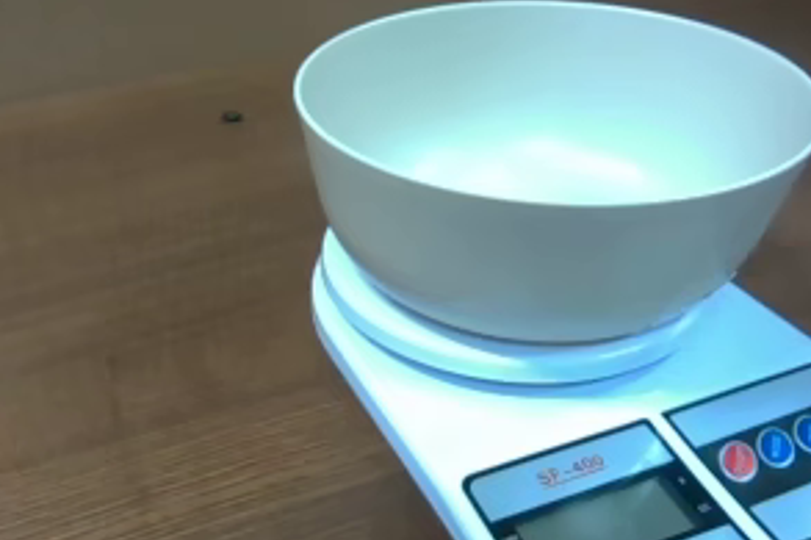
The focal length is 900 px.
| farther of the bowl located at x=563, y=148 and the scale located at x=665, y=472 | the bowl |
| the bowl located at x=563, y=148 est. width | 13.6 centimeters |
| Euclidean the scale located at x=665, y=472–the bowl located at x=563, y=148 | 15.6 centimeters |
